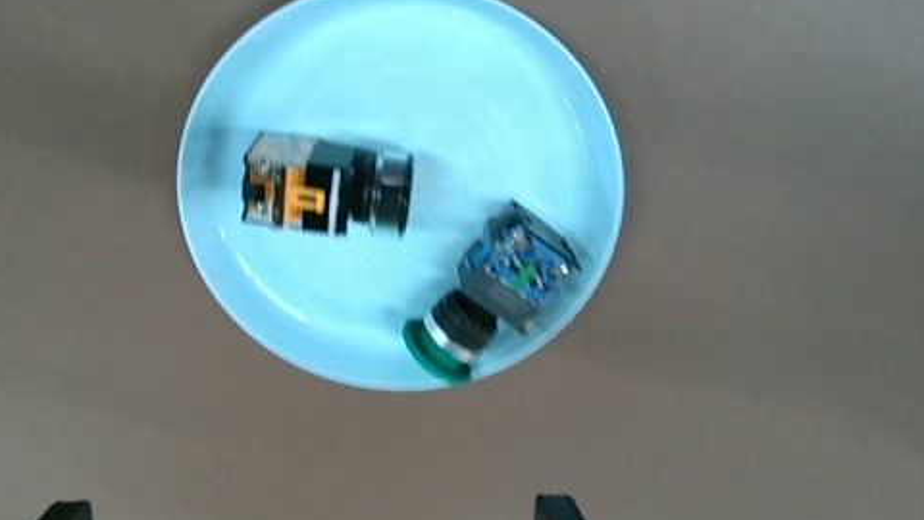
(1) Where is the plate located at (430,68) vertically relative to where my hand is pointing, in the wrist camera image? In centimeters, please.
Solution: Up 11.5 cm
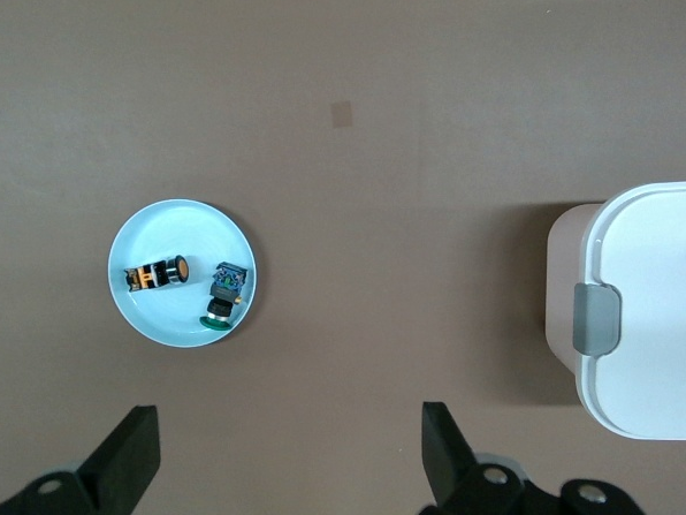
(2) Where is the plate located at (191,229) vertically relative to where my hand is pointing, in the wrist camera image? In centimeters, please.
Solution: Up 4.5 cm
